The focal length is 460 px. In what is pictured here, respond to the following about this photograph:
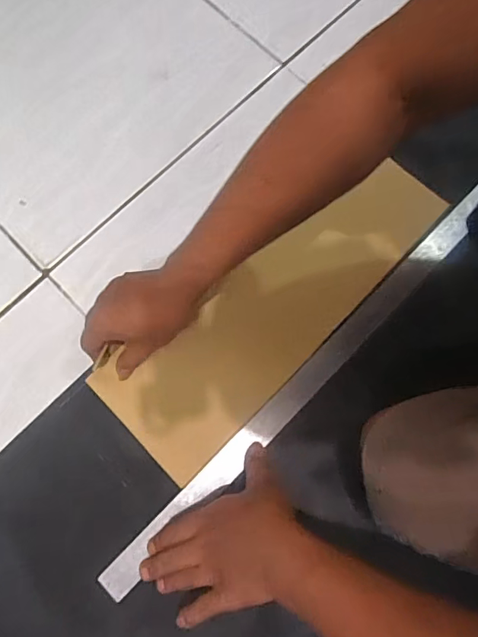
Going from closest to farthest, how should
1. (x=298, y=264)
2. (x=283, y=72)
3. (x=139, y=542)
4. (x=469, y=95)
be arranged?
(x=469, y=95), (x=139, y=542), (x=298, y=264), (x=283, y=72)

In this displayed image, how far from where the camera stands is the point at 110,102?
53.5 centimetres

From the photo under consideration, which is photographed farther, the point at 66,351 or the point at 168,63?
the point at 168,63

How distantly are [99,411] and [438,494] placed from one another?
0.318 m

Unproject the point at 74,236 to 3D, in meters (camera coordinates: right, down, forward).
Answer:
(-0.193, -0.101, 0.507)

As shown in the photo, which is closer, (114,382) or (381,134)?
(381,134)

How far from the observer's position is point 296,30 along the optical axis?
590 mm

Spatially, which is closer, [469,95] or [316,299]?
[469,95]

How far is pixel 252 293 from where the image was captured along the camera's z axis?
0.506 m

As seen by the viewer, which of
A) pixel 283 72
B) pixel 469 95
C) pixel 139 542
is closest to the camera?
pixel 469 95

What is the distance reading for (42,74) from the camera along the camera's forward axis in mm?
524

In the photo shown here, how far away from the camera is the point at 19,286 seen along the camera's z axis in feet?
1.629

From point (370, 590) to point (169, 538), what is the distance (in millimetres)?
210

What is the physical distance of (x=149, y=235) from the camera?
512 mm

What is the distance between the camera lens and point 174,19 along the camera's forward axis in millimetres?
564

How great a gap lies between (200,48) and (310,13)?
15.9cm

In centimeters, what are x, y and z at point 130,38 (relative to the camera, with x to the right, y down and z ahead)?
(-14.2, -36.5, 54.9)

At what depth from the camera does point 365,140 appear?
0.316 metres

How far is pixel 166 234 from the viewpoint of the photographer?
0.518 metres

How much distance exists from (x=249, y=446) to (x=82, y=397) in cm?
18.4

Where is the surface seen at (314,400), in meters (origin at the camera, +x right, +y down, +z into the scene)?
(0.076, 0.080, 0.505)

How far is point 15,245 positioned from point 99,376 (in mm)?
185

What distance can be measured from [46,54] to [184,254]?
0.362 m
